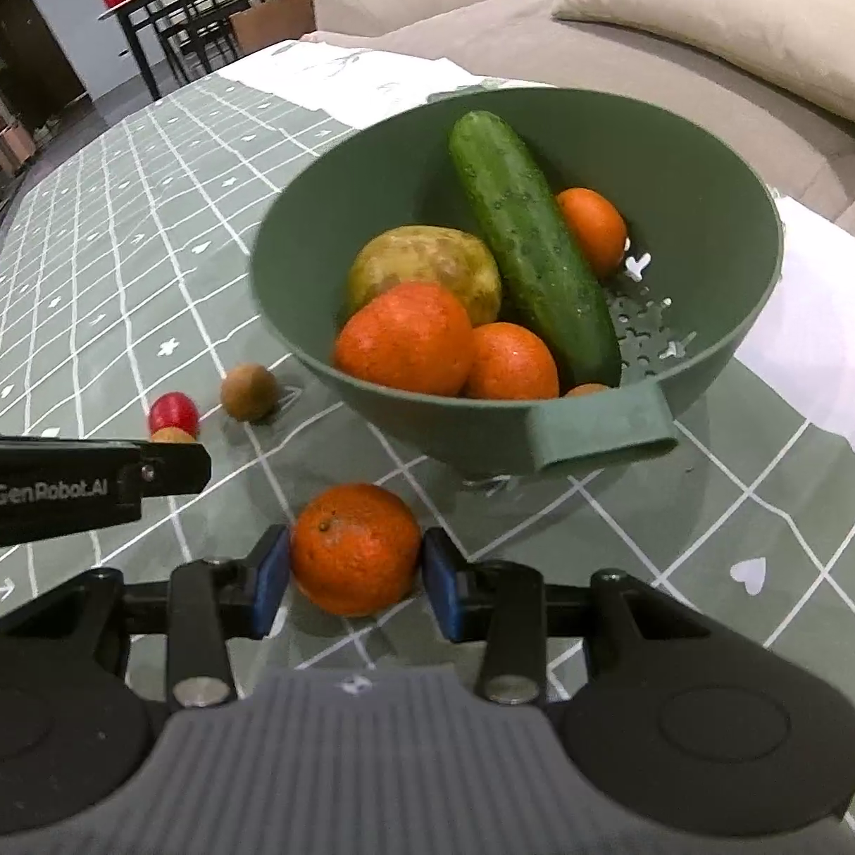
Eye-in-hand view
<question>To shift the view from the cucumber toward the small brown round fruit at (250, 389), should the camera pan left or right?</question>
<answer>Left.</answer>
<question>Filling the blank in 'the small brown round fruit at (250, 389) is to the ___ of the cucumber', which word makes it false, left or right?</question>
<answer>Right.</answer>
